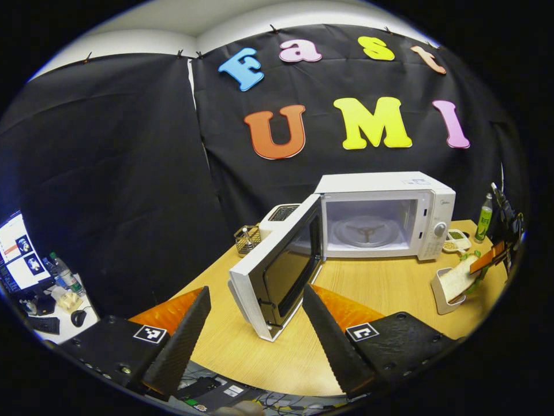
the camera and the white microwave located at (382, 190) more than 10 inches apart?
yep
In three-dimensional space, how far apart are the toaster located at (281, 212) and the spot at pixel (172, 220) (inches)?
~21.2 inches
What distance separates the wooden table located at (388, 283) from the camera (inches)?
Approximately 14.8 inches.
